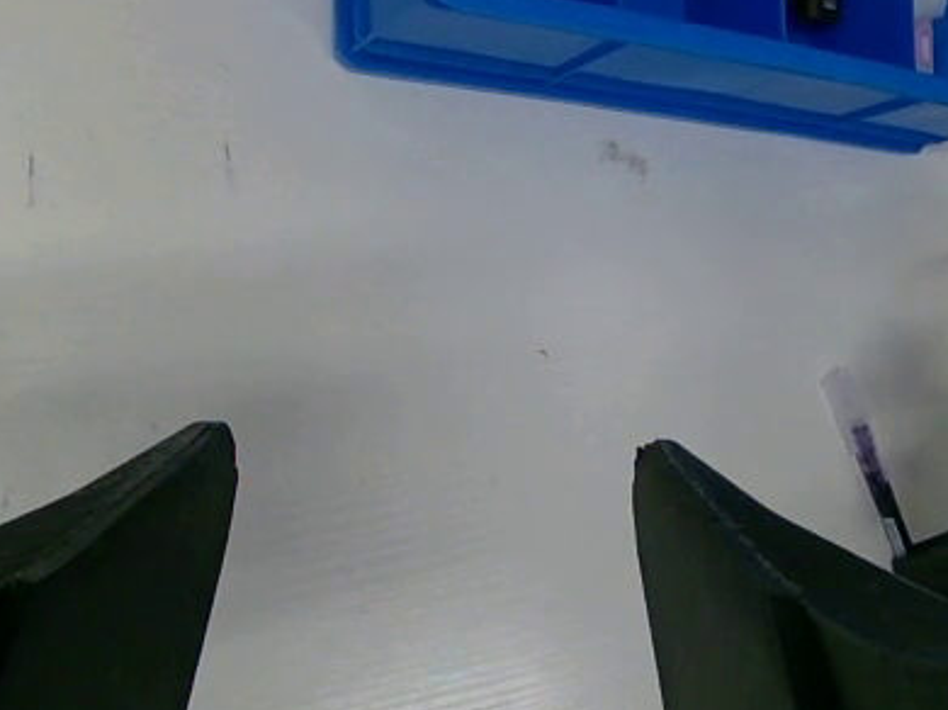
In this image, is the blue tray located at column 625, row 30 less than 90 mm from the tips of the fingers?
No

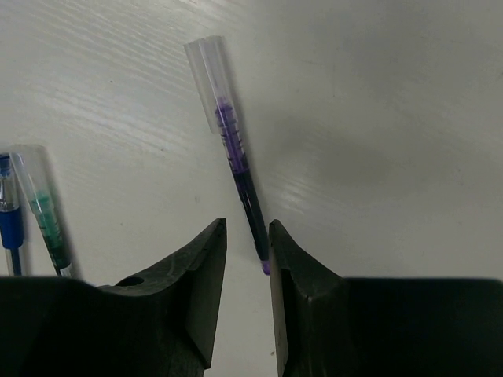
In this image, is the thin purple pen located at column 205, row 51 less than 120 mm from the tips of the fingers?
Yes

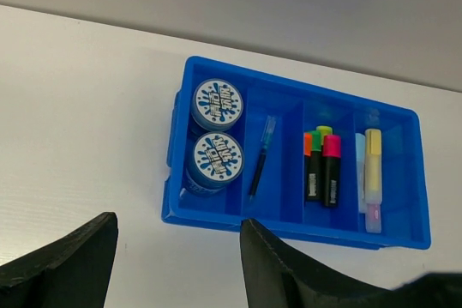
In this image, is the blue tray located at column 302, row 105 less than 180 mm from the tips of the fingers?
No

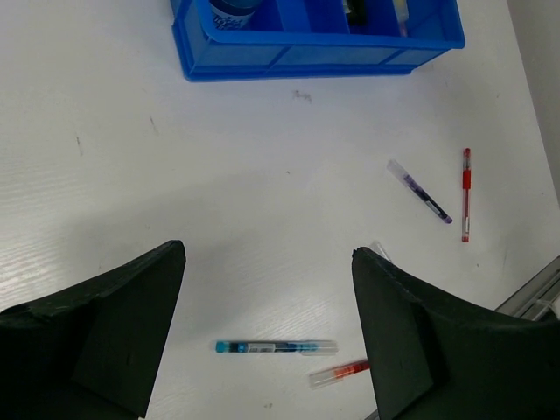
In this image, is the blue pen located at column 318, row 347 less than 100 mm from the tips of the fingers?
No

